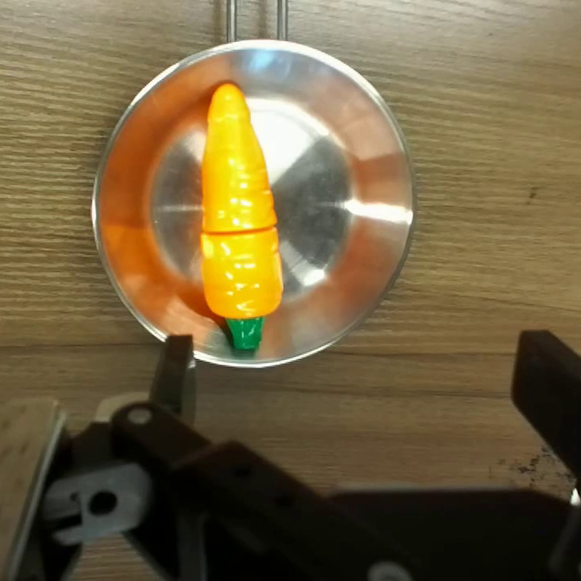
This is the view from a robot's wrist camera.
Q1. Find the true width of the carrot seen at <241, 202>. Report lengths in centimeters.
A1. Looks like 3.1 cm.

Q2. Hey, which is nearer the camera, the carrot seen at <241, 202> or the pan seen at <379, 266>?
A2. The carrot is in front.

